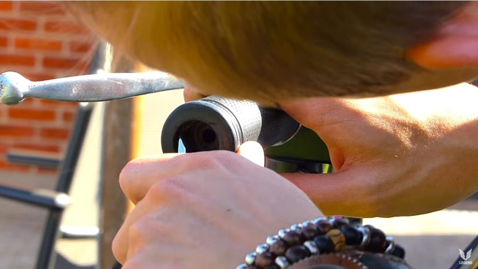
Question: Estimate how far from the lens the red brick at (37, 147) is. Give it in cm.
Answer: 403.8 centimetres

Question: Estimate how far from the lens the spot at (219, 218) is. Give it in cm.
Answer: 119.7 centimetres

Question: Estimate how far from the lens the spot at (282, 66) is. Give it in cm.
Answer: 92.4 centimetres

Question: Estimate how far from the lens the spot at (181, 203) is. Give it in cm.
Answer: 121.4 centimetres

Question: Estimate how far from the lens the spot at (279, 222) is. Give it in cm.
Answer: 120.5 centimetres

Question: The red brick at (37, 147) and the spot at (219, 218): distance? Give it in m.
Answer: 2.964 metres

